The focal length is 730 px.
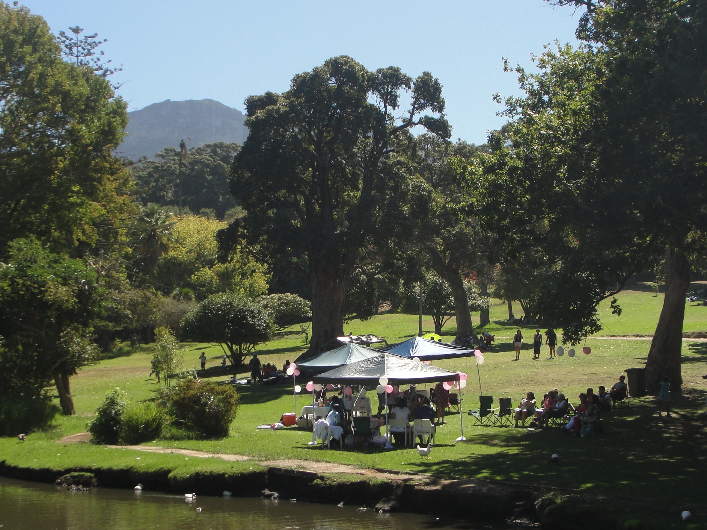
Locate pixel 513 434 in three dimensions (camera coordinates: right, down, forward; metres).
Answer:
(4.67, 4.96, 21.48)

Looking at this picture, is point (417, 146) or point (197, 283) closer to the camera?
point (417, 146)

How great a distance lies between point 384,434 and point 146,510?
26.4ft

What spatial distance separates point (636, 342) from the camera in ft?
146

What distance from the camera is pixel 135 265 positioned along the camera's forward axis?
71.0 metres

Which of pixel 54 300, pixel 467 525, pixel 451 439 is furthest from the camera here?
pixel 54 300

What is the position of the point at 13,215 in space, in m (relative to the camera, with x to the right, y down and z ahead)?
(-16.96, -2.48, 36.21)

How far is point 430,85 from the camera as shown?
41654 mm

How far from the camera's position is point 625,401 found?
25.1m

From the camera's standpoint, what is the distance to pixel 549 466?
16645 mm

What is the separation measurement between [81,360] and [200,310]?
49.0 ft

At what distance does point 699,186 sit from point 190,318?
3225 centimetres

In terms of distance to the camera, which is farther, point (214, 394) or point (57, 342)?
point (57, 342)

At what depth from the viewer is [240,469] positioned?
17.7 metres

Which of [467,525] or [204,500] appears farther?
[204,500]

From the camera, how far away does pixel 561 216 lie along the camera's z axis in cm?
1946

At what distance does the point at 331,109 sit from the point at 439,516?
91.8 feet

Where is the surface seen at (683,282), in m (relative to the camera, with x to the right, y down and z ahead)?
(10.96, 0.58, 24.76)

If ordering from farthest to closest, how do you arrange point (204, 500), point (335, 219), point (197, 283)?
point (197, 283), point (335, 219), point (204, 500)

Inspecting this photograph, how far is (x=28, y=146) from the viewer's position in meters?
36.1

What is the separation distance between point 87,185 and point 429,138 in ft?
74.4

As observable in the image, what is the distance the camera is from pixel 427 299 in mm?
61233

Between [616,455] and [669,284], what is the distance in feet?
31.8
